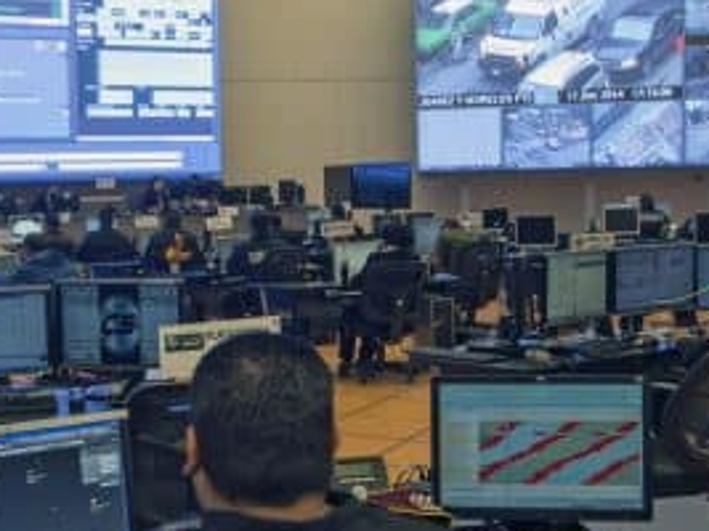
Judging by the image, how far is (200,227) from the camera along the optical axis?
34.0 ft

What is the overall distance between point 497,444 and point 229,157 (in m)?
11.6

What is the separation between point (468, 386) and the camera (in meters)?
2.86

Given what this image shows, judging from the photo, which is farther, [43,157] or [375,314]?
[43,157]

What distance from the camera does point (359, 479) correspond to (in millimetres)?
3015

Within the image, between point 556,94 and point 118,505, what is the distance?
12.6 metres

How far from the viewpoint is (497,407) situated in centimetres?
286

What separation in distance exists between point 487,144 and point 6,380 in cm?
995

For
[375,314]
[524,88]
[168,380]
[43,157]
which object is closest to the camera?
[168,380]

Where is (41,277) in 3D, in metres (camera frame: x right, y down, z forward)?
(-1.79, 0.07, 6.91)

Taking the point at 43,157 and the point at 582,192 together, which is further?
the point at 582,192

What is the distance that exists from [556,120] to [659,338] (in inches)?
322

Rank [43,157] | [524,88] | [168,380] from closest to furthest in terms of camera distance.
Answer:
[168,380] → [43,157] → [524,88]

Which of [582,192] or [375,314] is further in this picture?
[582,192]

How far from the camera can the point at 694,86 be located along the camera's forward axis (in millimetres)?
14133

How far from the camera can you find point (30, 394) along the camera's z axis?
461 centimetres

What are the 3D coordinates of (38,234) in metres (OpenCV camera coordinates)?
(-2.43, -0.24, 9.34)

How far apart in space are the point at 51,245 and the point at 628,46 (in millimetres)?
8025

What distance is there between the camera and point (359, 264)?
933 cm

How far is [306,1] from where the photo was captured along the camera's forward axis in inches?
574

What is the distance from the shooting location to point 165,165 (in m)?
13.0

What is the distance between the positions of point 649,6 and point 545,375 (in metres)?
12.0

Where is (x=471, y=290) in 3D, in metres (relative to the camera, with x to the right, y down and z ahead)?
(0.87, 0.20, 9.84)
